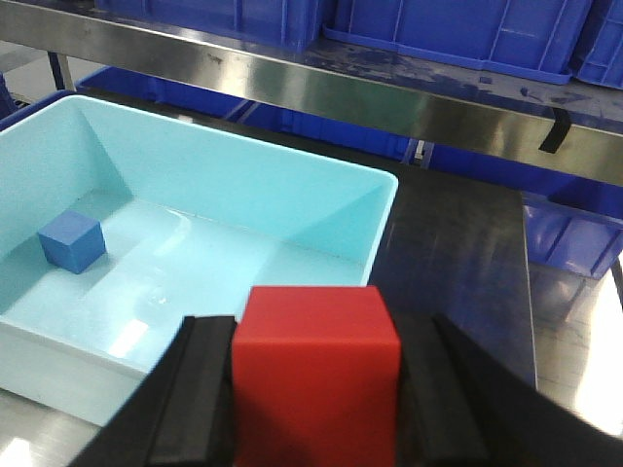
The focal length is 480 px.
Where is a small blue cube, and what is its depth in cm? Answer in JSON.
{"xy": [71, 240], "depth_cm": 39.5}
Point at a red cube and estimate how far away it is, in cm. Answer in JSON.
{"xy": [317, 375], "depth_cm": 9.5}
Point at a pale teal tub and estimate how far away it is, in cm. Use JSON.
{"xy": [242, 156], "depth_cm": 43.2}
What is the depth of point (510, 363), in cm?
39.3
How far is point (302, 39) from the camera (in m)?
0.636
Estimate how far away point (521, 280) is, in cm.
47.2
